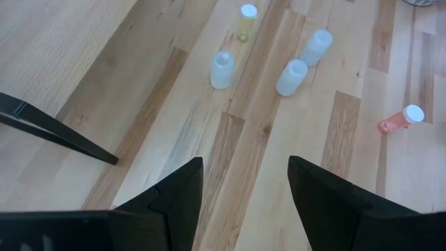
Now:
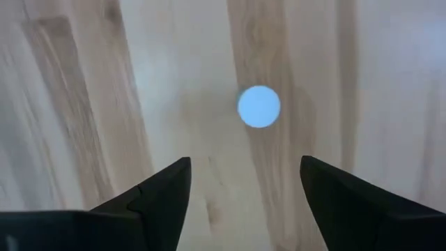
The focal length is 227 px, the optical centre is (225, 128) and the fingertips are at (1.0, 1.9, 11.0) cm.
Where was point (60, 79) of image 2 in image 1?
[223, 142]
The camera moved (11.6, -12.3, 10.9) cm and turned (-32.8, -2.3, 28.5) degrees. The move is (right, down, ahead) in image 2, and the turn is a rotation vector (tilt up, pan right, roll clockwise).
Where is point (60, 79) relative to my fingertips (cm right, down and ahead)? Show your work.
Match in image 1: (223, 142)
Lens distortion: small
Corrected for the turn = (223, 142) rotated by (32.8, 2.3, -28.5) degrees = (205, 4)
Shift in x = 205 - 60 = 145 px
Pixels from centre = 205 - 225 = -20 px
Depth = (focal length · move right - pixels from centre · move ahead) / shift = (227 · 11.6 - (-20) · 10.9) / 145 = (2633.2 - (-218)) / 145 = 2851.2 / 145 = 19.7 cm
Right of the camera ≈ -14.5 cm
Down from the camera ≈ -4.3 cm
Offset = (right, down, depth) - fingertips = (-14.5, -4.3, 19.7) - (1.0, 1.9, 11.0) = (-15.5, -6.2, 8.7) cm
Between the fingers? no
